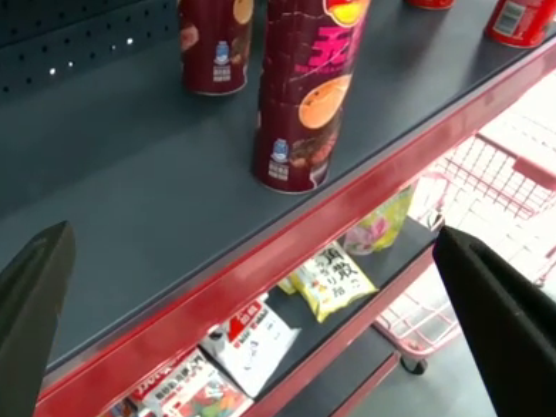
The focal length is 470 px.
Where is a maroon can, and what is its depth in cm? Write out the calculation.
Location: (205, 73)
Opposite edges: (181, 46), (249, 46)
Span in pixels = 249 − 181 = 68 px
True span ≈ 6.2 cm
Distance from the camera = focal length × true span / span in pixels = 470 × 6.2 / 68 = 42.9 cm
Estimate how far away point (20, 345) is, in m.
0.091
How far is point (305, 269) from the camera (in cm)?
81.5
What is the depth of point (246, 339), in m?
0.730
